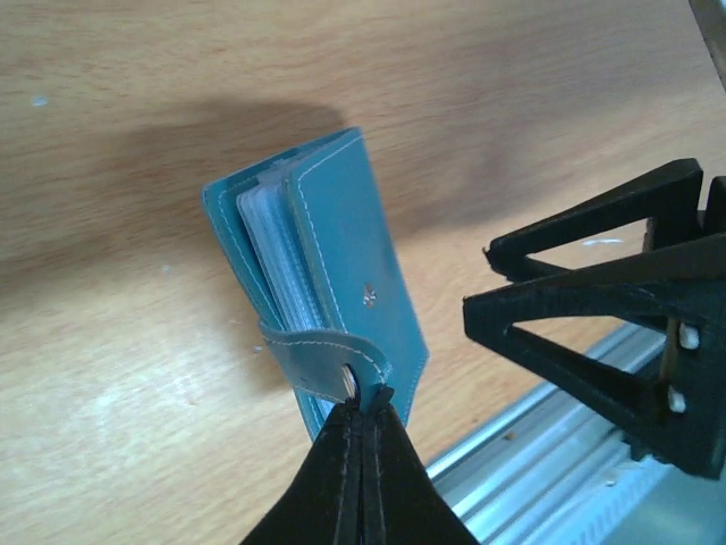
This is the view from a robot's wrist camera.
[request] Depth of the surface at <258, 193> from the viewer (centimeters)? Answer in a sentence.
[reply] Looking through the camera, the surface at <258, 193> is about 11.6 centimetres away.
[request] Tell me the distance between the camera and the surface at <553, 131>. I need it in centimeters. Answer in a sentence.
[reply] The distance from the camera to the surface at <553, 131> comes out to 24.9 centimetres.
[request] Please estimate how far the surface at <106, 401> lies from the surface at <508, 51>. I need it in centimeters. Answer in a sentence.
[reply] Going straight from the surface at <106, 401> to the surface at <508, 51> covers 23.4 centimetres.
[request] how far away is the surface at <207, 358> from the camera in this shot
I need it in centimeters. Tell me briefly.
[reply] The surface at <207, 358> is at a depth of 16.5 centimetres.
